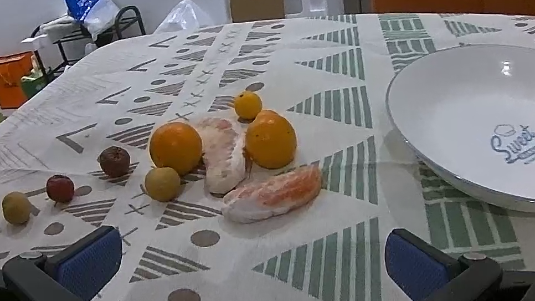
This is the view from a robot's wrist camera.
### need width of the yellow-green fruit at column 163, row 182
No need to be exact.
roughly 0.03 m

### How far is the yellow-green fruit at column 163, row 182 from me, looking through this camera? No need to be exact.
roughly 0.29 m

